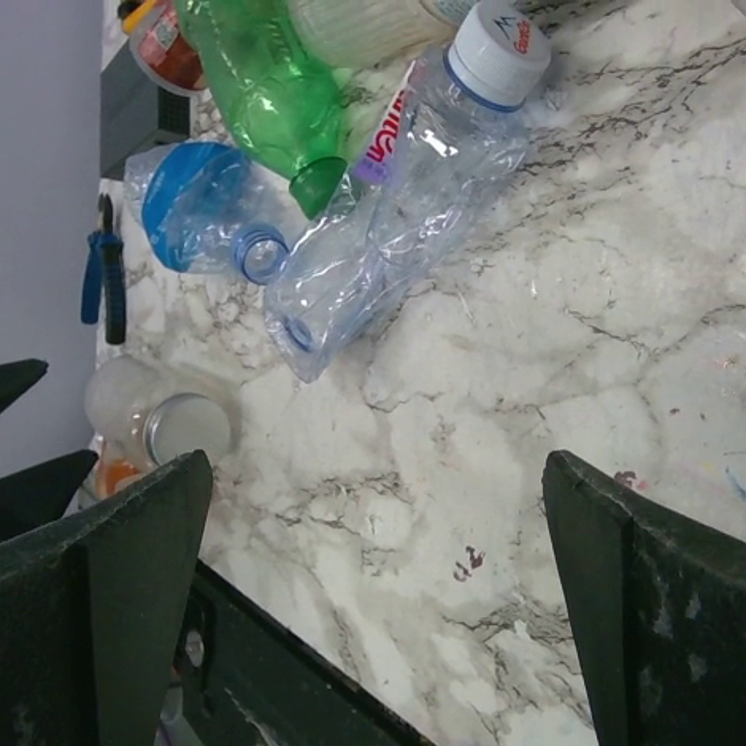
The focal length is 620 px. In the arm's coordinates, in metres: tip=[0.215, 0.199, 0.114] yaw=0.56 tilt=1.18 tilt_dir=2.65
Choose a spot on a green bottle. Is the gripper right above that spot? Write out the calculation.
Green bottle: at (275, 94)
Going straight down, the gripper lands at: (609, 451)
Gap right in the picture ≈ -0.137 m
Gap up in the picture ≈ 0.170 m
Picture right, in the arm's axes = (cos(yaw), sin(yaw)) = (cos(0.56), sin(0.56)) = (0.847, 0.531)
Picture up, in the arm's axes = (-sin(yaw), cos(yaw)) = (-0.531, 0.847)
Move = gap right · picture right + gap up · picture up = -0.137 · (0.847, 0.531) + 0.170 · (-0.531, 0.847) = (-0.206, 0.071) m
Goal = tip + move = (0.215, 0.199) + (-0.206, 0.071) = (0.009, 0.270) m
Length of the move = √((-0.206)² + 0.071²) = 0.218 m
Lined up (within 0.02 m)? 0.218 ≥ 0.02, so no
